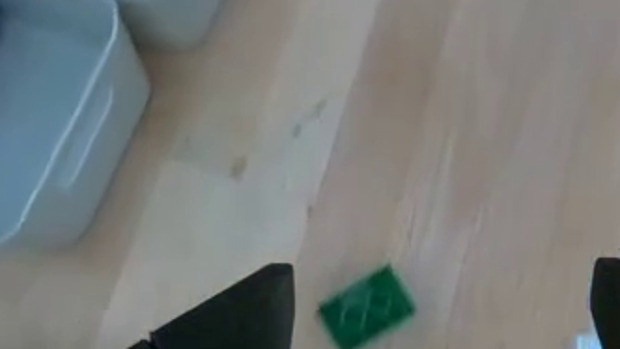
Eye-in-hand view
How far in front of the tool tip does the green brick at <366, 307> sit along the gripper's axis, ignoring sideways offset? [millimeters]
183
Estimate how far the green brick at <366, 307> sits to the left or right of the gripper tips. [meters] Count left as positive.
+0.020
